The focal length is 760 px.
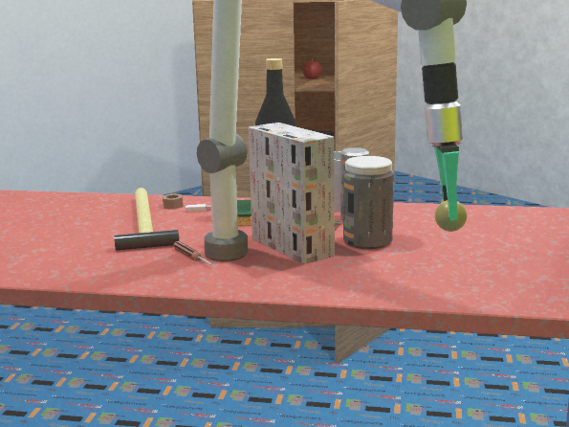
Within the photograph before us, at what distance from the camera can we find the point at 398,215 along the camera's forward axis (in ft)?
4.821

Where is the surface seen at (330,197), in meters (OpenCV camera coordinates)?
(0.075, -0.026, 1.236)

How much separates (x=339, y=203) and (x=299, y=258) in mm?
277

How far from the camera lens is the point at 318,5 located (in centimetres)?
283.1

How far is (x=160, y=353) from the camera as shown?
107.07 inches

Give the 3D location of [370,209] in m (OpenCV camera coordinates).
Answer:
(0.144, -0.007, 1.272)

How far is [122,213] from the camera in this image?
1.516m

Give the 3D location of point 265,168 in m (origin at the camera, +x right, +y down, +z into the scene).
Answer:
(-0.032, -0.076, 1.279)

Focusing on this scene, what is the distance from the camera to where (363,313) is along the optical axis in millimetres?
1081

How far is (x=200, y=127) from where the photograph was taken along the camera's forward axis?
8.758 ft

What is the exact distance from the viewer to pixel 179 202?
1543 millimetres

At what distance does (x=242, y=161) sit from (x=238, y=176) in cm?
147.6

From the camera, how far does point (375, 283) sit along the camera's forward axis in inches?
45.61

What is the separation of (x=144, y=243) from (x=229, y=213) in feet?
0.568

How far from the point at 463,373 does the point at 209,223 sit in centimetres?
142.0

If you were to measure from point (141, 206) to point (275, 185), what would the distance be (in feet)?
1.122

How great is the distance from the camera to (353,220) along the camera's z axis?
4.230 ft
